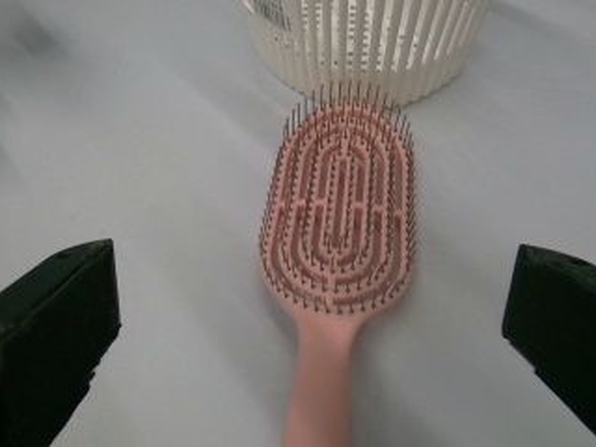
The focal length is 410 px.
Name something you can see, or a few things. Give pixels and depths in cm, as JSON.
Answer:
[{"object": "pink hairbrush", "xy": [338, 218], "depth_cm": 19.9}]

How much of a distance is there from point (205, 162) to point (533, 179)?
175 mm

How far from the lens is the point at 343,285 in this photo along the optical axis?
0.173m

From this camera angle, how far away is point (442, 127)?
234mm

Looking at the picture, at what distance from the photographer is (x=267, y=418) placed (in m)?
0.167

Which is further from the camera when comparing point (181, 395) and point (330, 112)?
point (330, 112)

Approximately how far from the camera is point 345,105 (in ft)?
0.728

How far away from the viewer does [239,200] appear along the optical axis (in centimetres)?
22.0

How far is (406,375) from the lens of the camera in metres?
0.172

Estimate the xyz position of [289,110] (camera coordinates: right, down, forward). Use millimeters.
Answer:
(-5, -69, 249)

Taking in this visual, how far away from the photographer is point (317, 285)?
6.84 inches

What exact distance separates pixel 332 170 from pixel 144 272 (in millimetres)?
110

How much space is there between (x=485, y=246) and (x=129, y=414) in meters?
0.179

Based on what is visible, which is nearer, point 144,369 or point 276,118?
point 144,369

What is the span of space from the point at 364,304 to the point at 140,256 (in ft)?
0.385

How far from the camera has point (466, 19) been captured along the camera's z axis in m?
0.204

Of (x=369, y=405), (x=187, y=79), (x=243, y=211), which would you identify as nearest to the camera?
(x=369, y=405)

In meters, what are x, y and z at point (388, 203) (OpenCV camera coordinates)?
(0.044, -0.010, 0.201)
